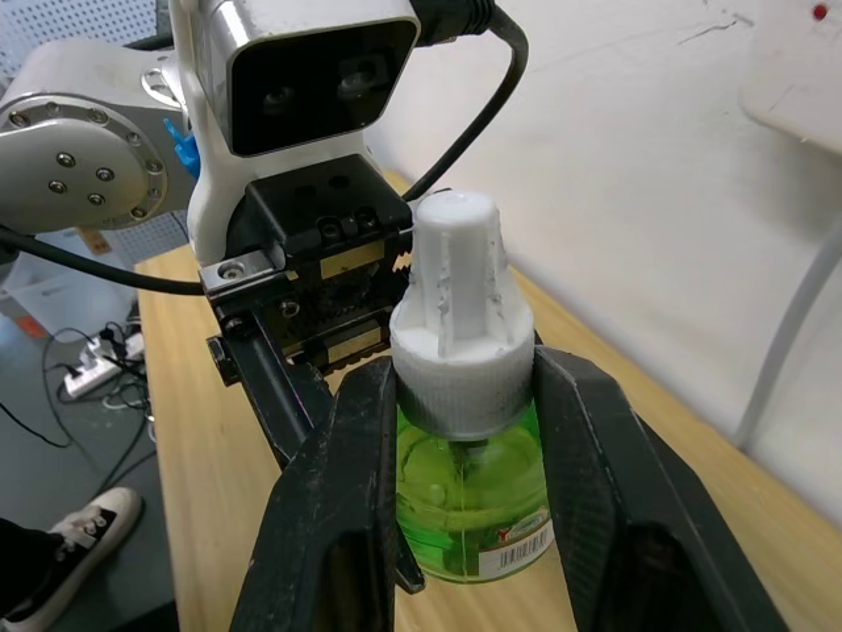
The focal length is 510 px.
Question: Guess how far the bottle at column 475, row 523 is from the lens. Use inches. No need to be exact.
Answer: 4 inches

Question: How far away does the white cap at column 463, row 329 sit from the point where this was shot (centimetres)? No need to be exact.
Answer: 8 centimetres

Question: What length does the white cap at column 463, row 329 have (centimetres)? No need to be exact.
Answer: 4 centimetres

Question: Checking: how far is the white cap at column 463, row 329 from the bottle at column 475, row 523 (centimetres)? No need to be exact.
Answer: 4 centimetres

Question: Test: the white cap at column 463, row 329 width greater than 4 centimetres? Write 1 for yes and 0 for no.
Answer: 0

